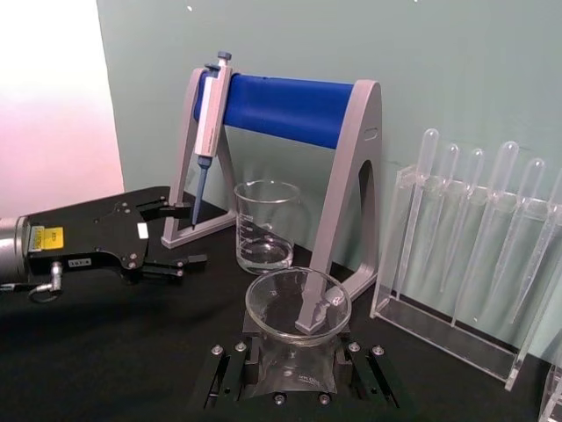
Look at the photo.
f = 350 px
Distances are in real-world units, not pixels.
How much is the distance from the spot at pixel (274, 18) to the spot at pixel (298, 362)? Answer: About 49.9 centimeters apart.
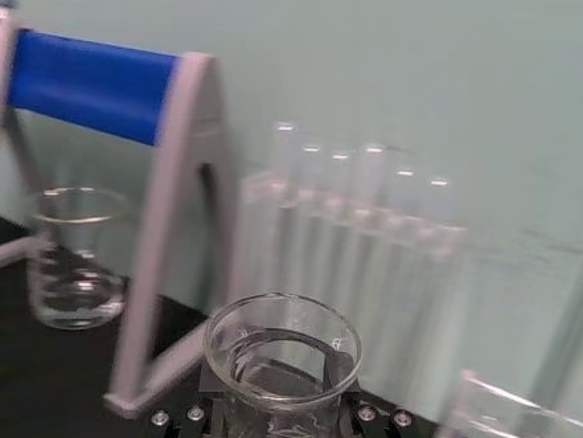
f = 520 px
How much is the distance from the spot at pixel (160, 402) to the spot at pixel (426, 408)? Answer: About 22.1 centimeters apart.
